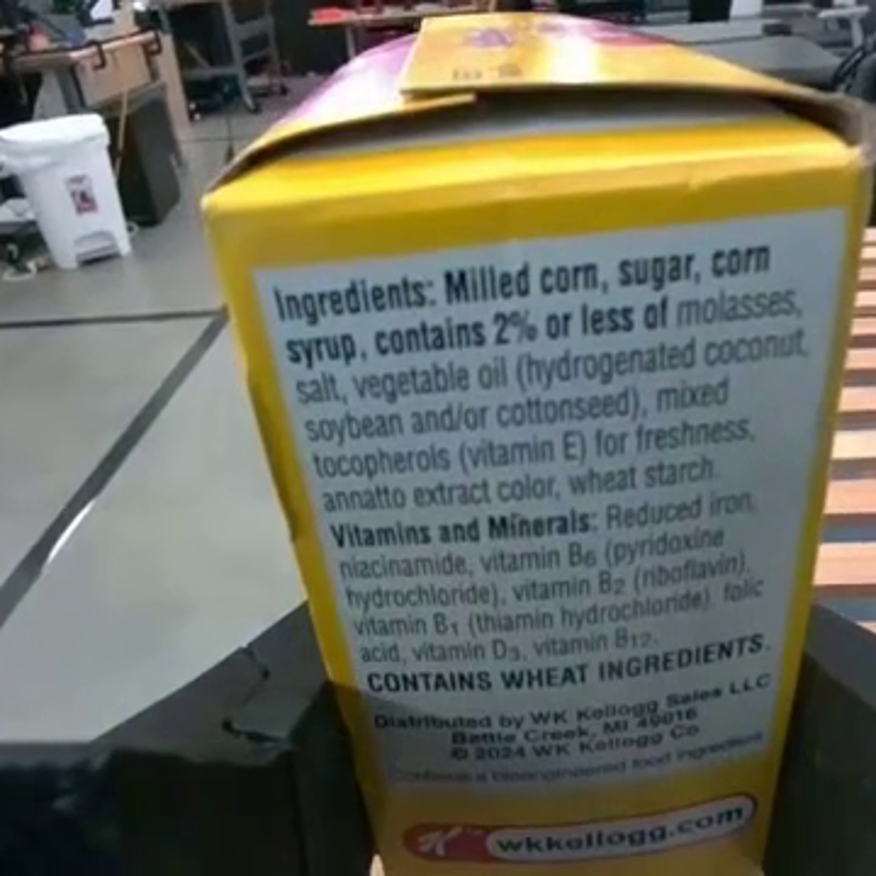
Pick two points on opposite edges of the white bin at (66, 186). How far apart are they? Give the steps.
True size ~ 61.2 cm
Opposite edges: (47, 120), (78, 266)
Size in the image = sqrt((78 - 47)**2 + (266 - 120)**2) = 149 px
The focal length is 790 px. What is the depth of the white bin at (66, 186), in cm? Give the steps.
Distance = focal length * true size / size in the image = 790 * 61.2 / 149 = 324.5 cm
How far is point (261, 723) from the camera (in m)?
0.061
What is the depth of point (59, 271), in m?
3.551
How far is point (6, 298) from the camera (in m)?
3.323
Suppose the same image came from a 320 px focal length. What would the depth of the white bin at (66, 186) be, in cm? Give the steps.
Distance = focal length * true size / size in the image = 320 * 61.2 / 149 = 131.4 cm
